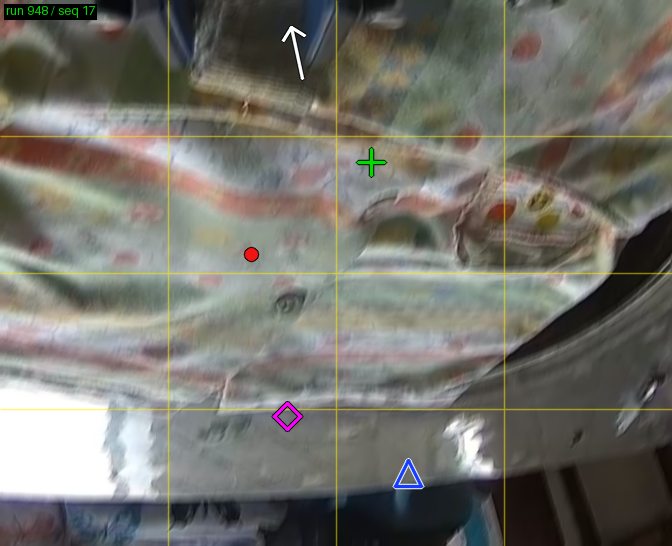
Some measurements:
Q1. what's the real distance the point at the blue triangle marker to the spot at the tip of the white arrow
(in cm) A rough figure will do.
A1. 50cm

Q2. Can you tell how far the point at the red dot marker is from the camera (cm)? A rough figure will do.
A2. 25cm

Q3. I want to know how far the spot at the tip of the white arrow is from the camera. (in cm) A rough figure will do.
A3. 15cm

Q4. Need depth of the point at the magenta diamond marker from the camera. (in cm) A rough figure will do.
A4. 41cm

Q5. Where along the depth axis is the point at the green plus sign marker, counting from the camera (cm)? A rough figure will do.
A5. 22cm

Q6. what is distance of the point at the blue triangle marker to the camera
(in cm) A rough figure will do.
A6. 58cm

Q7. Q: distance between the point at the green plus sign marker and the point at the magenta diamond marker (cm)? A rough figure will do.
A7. 23cm

